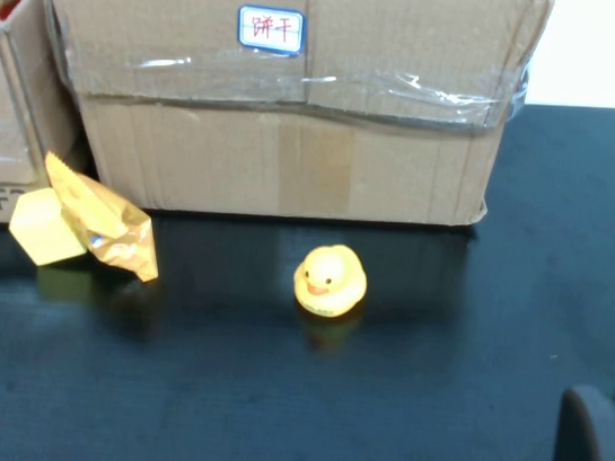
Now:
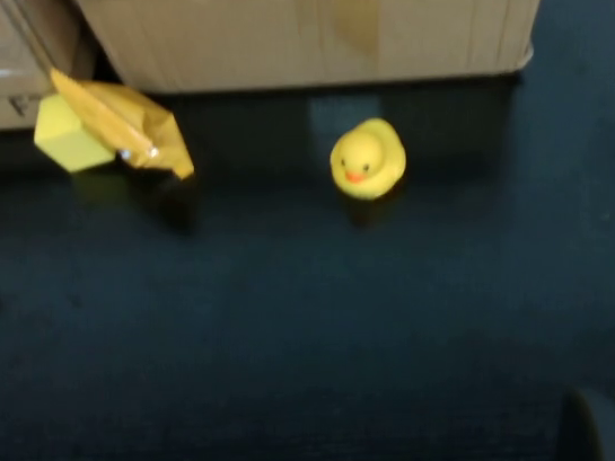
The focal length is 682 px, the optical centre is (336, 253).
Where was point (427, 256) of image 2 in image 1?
[380, 373]
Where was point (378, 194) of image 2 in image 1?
[338, 312]
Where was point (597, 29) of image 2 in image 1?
[544, 203]
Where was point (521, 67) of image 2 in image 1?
[476, 221]
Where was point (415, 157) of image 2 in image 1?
[375, 288]
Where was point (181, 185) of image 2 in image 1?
[142, 289]
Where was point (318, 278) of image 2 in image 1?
[269, 384]
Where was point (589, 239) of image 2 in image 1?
[539, 374]
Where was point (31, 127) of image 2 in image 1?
[6, 221]
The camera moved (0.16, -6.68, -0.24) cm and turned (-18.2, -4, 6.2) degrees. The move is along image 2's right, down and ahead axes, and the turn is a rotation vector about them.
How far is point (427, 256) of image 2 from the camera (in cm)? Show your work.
In image 1: (380, 373)
Lens distortion: small
With the camera's turn undone = (380, 373) rotated by (18.2, 4, -6.2) degrees = (429, 147)
Parallax in y = 147 − 256 = -109 px
Pixels from centre = 147 − 253 = -106 px
Depth = (focal length × move down − pixels from centre × move ahead) ÷ parallax = (682 × (-6.68) − (-106) × (-0.24)) ÷ (-109) = (-4555.76 − 25.44) ÷ (-109) = -4581.2 ÷ (-109) = 42.0 cm
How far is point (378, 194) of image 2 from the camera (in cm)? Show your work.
In image 1: (338, 312)
Lens distortion: small
With the camera's turn undone = (338, 312) rotated by (18.2, 4, -6.2) degrees = (381, 89)
Parallax in y = 89 − 194 = -105 px
Pixels from centre = 89 − 253 = -164 px
Depth = (focal length × move down − pixels from centre × move ahead) ÷ parallax = (682 × (-6.68) − (-164) × (-0.24)) ÷ (-105) = (-4555.76 − 39.36) ÷ (-105) = -4595.12 ÷ (-105) = 43.8 cm
